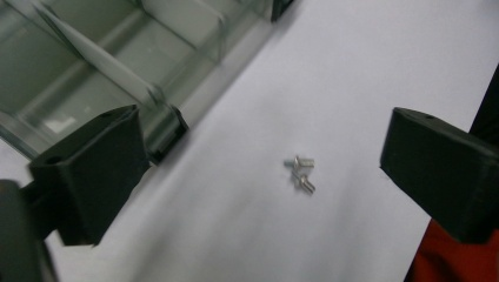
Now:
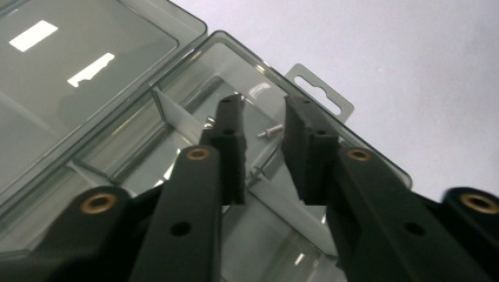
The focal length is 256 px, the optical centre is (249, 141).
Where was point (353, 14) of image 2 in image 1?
out of view
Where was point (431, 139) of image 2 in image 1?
out of view
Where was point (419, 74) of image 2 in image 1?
out of view
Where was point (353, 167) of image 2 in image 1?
on the gripper
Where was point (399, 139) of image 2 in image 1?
out of view
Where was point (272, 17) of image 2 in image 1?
out of view
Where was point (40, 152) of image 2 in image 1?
out of view
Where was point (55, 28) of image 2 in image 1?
out of view
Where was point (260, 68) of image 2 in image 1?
out of view
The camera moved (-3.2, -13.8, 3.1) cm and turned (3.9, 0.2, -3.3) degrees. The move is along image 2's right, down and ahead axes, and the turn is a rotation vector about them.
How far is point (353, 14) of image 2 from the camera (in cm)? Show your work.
Match in image 1: out of view, so can't triangulate
Depth by eye ≈ 21.5 cm
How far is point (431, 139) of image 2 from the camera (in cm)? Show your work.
Match in image 1: out of view, so can't triangulate
Depth by eye ≈ 18.7 cm
